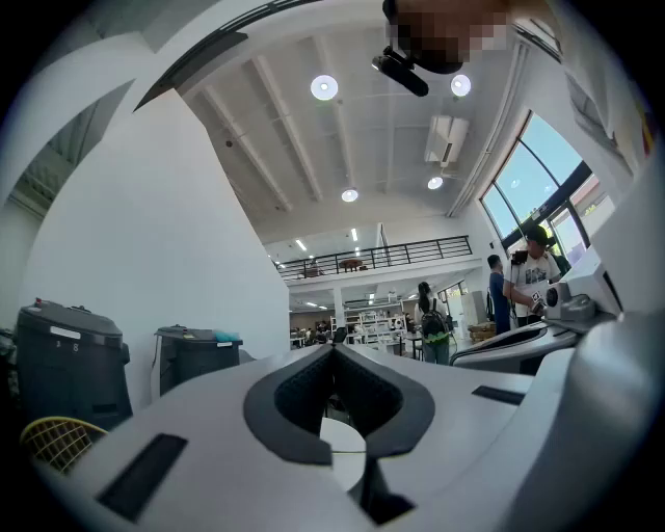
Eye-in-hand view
### Give the depth of the surface at (383,204) relative to the camera.
a: 584 cm
b: 89 cm
c: 166 cm
d: 312 cm
a: 584 cm

### Give the depth of the surface at (284,143) relative to the camera.
a: 829 cm
b: 1749 cm
c: 393 cm
d: 3688 cm
c: 393 cm

### Give the depth of the surface at (238,193) relative to the camera.
a: 1009 cm
b: 493 cm
c: 241 cm
b: 493 cm

### Give the depth of the surface at (469,193) relative to the camera.
a: 189 cm
b: 88 cm
c: 407 cm
c: 407 cm

### Give the depth of the surface at (251,190) relative to the camera.
a: 1094 cm
b: 2351 cm
c: 509 cm
c: 509 cm

### Give the depth of the surface at (308,154) relative to the camera.
a: 437 cm
b: 214 cm
a: 437 cm

